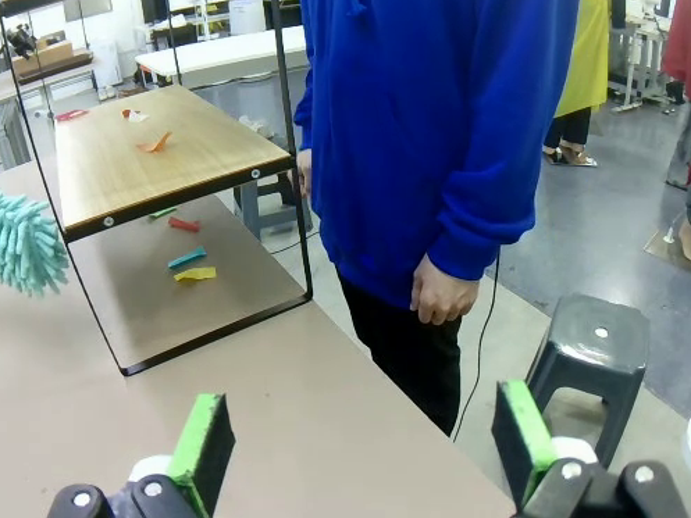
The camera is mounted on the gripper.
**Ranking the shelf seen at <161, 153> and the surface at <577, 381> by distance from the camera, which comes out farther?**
the surface at <577, 381>

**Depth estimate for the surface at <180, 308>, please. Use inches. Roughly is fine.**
20 in

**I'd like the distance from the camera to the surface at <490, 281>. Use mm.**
1889 mm

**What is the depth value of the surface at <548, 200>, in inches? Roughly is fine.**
97 in

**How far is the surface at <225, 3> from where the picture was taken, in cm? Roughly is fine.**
501 cm

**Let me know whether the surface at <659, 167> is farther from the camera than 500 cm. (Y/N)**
N

